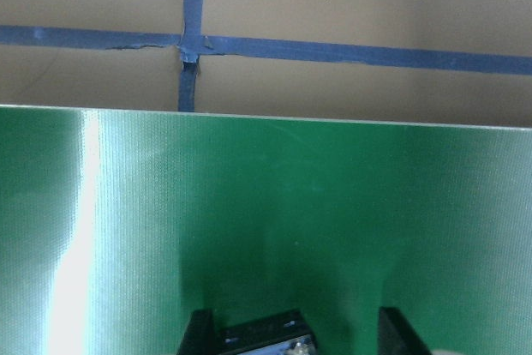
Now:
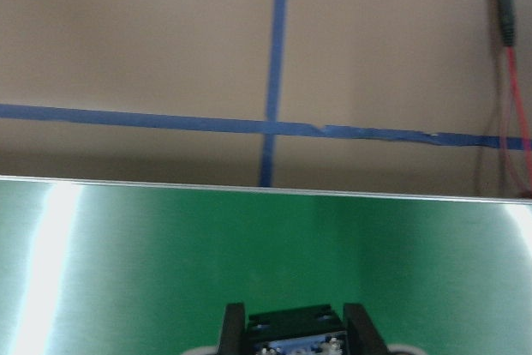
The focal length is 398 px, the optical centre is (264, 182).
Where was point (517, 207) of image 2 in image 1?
out of view
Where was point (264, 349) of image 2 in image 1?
moved
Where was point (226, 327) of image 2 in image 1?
on the gripper
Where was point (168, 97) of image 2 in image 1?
[491, 30]
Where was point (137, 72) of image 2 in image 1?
out of view
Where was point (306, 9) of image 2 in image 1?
out of view
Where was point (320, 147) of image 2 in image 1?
out of view
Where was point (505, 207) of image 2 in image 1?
out of view
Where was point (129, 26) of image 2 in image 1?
out of view
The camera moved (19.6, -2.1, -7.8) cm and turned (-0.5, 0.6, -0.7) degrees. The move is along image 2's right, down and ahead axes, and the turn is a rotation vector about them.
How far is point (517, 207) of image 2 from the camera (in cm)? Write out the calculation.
Same point in image 1: out of view, so can't triangulate
Depth by eye ≈ 24.9 cm
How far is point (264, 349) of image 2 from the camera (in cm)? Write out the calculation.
Same point in image 1: it moved, so can't triangulate
Depth by eye ≈ 13.6 cm
